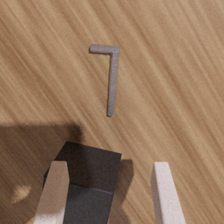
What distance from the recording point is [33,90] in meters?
0.140

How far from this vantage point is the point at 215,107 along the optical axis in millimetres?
127

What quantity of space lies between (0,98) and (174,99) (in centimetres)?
10.0

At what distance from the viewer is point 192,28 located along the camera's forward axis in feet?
0.373

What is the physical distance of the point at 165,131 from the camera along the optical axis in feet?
0.449

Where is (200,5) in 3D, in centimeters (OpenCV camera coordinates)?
(4.0, -4.8, 10.9)

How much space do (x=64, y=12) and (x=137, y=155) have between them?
3.46 inches

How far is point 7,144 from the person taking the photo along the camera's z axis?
15.8 centimetres

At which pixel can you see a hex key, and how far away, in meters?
(112, 74), 0.125 meters

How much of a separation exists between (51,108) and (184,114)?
0.243 ft

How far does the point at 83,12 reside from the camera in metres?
0.119

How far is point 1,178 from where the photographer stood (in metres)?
0.170

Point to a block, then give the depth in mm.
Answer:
[88,190], 118 mm

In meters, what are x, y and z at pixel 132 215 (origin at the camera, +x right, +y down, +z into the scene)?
(0.013, 0.066, 0.164)

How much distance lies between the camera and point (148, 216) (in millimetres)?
162
